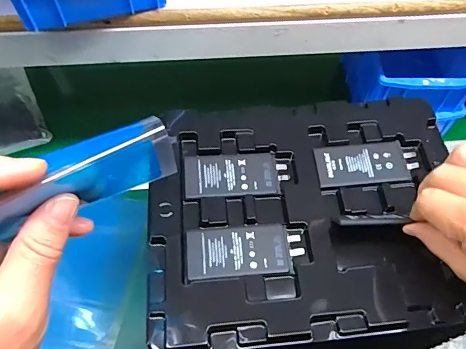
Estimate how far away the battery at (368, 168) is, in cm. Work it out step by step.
Edge pixels: (316, 169), (406, 162)
Physical size ≈ 8.4 cm
Size in pixels = √((406 - 316)² + (169 - 162)²) = 90 px
Focal length ≈ 410 px
Distance = focal length · physical size / size in pixels = 410 · 8.4 / 90 = 38.3 cm
